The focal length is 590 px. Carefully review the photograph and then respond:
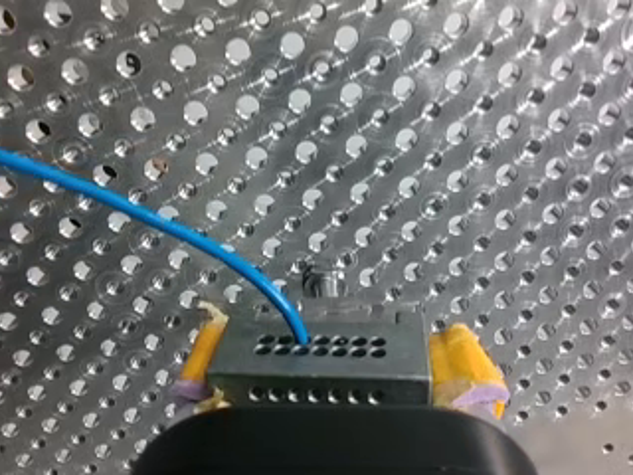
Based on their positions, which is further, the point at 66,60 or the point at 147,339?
the point at 147,339

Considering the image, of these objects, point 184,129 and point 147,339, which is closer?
point 184,129

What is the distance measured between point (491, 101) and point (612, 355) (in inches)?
5.65

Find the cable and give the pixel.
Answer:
[107, 194]

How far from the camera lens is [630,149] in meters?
0.243

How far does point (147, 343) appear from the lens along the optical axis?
27.5 cm

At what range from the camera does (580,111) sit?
235mm

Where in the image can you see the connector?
(319, 347)

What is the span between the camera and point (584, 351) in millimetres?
284

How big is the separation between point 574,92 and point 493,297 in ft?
0.309

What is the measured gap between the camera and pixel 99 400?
0.939 ft

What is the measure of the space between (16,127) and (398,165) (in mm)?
148

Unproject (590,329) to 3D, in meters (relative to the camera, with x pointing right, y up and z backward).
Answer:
(0.130, -0.044, -0.281)

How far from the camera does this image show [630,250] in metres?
0.262

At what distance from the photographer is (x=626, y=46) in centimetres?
22.6

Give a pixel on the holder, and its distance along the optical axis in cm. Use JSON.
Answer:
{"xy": [323, 280], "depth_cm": 25.5}

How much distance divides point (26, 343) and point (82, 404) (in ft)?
0.131

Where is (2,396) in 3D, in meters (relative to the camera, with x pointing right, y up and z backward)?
(-0.149, -0.076, -0.285)

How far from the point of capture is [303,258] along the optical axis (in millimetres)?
259

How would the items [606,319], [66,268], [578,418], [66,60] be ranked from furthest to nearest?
[578,418], [606,319], [66,268], [66,60]
